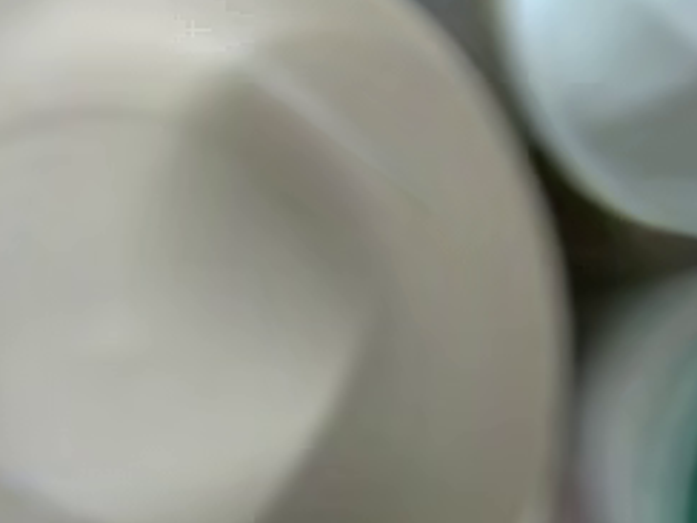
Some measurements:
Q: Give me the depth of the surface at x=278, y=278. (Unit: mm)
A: 242 mm
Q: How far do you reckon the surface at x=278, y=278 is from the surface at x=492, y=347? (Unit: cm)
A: 5.9 cm
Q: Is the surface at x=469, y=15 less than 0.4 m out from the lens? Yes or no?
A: yes
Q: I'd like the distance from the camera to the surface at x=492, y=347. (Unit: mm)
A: 218 mm
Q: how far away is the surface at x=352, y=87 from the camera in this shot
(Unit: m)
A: 0.219 m
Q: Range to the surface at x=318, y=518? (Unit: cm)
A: 24.0 cm
